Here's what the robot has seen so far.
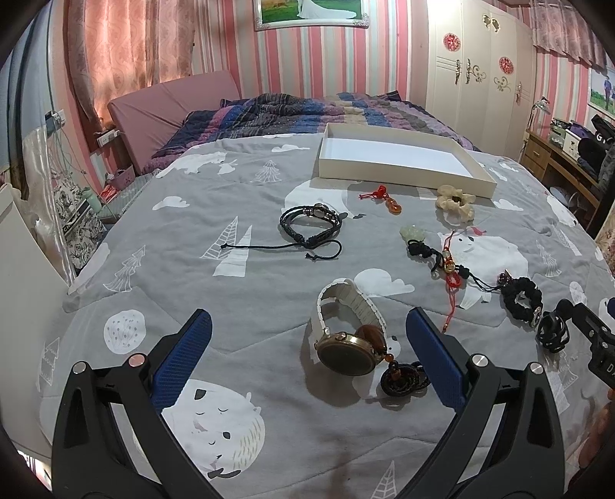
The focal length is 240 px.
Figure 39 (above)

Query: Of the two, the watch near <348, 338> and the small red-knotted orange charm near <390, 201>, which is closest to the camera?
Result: watch
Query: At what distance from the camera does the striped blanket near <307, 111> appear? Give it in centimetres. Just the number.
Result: 158.9
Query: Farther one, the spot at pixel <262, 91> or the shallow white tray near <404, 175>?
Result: spot at pixel <262, 91>
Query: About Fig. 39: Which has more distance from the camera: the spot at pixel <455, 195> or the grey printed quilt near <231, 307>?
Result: spot at pixel <455, 195>
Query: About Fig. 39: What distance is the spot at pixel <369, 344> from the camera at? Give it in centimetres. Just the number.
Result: 14.2
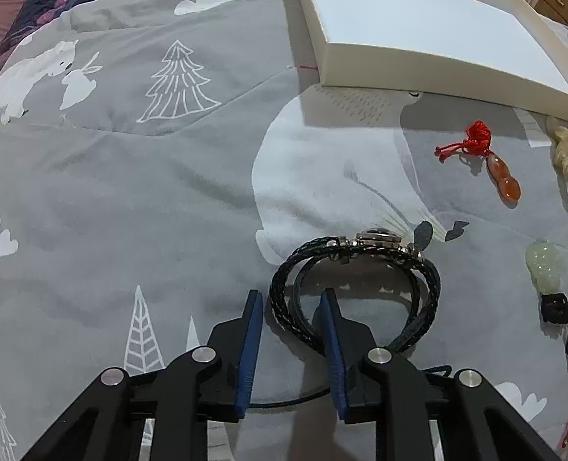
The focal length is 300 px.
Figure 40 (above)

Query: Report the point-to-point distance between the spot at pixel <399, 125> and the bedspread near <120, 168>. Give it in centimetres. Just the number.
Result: 16.2
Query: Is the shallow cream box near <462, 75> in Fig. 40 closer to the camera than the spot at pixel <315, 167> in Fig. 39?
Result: Yes
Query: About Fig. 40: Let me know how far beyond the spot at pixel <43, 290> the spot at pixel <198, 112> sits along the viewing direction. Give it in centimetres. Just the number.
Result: 3.9
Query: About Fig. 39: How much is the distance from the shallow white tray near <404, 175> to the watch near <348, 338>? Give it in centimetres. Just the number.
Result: 29.1
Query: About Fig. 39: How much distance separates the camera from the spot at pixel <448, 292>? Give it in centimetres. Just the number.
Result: 20.5
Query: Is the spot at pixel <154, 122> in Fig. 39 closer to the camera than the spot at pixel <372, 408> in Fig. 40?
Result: No
